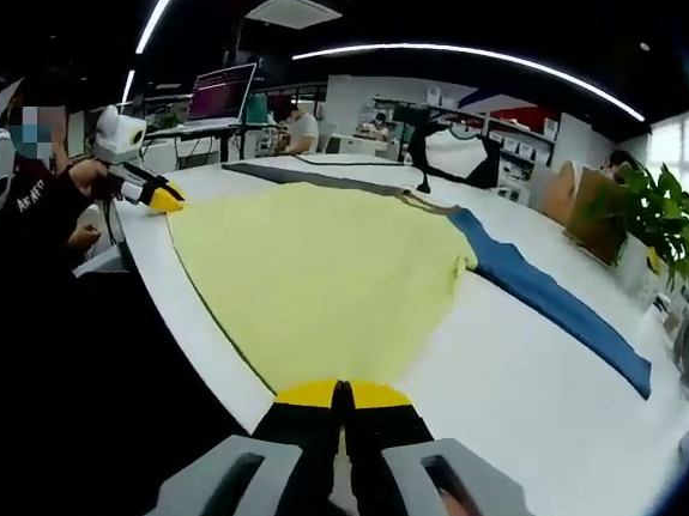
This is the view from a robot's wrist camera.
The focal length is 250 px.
Find the real distance, not the image one, between pixel (x=440, y=114) and pixel (x=334, y=348). approx. 570.4 centimeters
What's the as-the-crow-flies distance from pixel (x=419, y=196) to pixel (x=386, y=371)? approx. 47.8 centimeters
Where along the depth axis is pixel (x=419, y=196), counting from the camera? approx. 54.0 centimeters
Figure out the depth difference between pixel (x=505, y=238) and the closer pixel (x=542, y=325) approx. 20.8 centimeters
